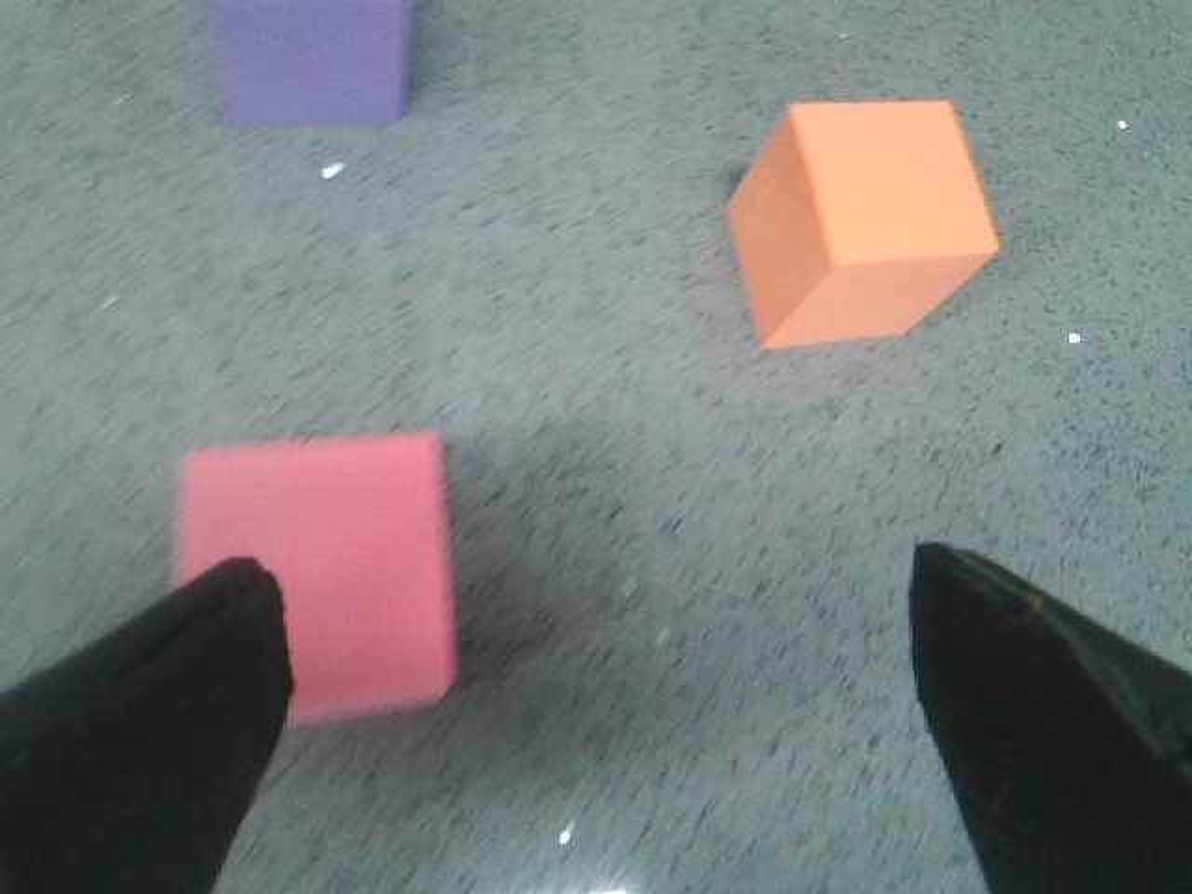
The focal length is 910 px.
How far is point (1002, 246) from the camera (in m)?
0.372
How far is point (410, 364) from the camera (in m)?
0.300
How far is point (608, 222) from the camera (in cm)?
33.7
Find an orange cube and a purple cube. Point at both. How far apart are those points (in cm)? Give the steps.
Orange cube: pixel (861, 220), depth ≈ 28.2 cm
Purple cube: pixel (311, 54), depth ≈ 29.3 cm
Gap across the image ≈ 18.1 cm
Depth gap = 29.3 − 28.2 = 1.1 cm
Total distance = √(gap across the image² + depth gap²) = √(18.1² + 1.1²) = 18.1 cm
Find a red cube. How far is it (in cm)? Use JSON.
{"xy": [319, 570], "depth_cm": 21.3}
